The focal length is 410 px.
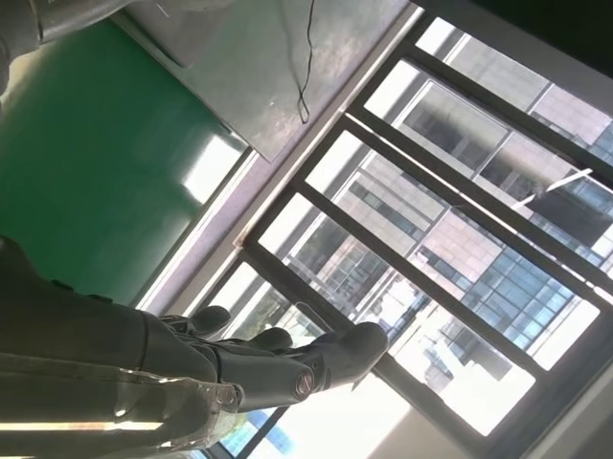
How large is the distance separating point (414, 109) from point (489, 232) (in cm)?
101.6

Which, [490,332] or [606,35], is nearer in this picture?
[606,35]

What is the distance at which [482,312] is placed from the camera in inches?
107.06

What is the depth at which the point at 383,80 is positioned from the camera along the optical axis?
10.217 feet

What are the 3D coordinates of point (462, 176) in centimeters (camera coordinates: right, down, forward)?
(105.4, -36.2, 288.9)

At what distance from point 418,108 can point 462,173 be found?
0.569 meters

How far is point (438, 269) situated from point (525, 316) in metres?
0.588

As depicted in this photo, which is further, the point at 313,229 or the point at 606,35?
the point at 313,229

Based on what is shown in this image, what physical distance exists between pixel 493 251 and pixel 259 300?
1.628 m

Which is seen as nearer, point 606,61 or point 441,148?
point 606,61

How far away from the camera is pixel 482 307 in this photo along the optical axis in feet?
8.944

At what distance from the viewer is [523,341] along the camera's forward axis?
2643 millimetres

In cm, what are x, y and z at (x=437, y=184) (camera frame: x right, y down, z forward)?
(89.5, -31.3, 291.5)

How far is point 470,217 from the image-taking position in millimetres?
2839

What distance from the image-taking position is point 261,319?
2.971 m

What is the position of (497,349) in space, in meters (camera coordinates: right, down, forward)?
(1.198, 0.759, 2.662)

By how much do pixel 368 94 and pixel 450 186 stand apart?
918 millimetres

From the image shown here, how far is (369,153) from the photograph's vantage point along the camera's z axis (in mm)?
3036

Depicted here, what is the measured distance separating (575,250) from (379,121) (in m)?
1.518

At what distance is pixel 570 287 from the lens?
265.0 centimetres

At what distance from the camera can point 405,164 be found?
2.976 meters
